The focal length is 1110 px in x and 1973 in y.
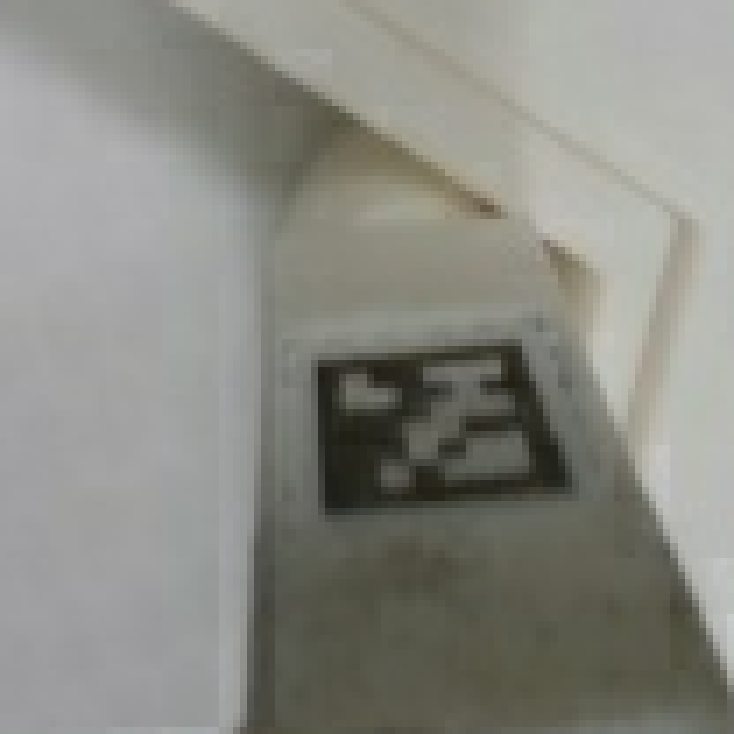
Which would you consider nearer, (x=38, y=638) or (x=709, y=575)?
(x=709, y=575)

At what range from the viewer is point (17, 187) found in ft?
0.489

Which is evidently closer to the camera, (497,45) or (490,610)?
(490,610)

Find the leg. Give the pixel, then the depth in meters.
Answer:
(462,546), 0.076 meters

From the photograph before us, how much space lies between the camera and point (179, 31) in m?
0.147

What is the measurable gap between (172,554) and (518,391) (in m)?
0.082

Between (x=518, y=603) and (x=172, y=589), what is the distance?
0.098m

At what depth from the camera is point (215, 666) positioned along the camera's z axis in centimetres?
16.4

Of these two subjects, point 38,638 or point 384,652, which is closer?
point 384,652

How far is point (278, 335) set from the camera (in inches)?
3.87

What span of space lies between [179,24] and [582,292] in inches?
2.21

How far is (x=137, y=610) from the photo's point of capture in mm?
162

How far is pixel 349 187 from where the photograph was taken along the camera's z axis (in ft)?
0.438

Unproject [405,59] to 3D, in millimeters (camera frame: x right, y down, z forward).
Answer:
(4, -19, 123)

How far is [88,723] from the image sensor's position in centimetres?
16.4

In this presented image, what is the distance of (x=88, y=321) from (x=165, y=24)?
26 millimetres

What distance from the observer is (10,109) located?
0.482ft

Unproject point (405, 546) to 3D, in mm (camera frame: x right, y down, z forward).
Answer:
(3, 7, 76)
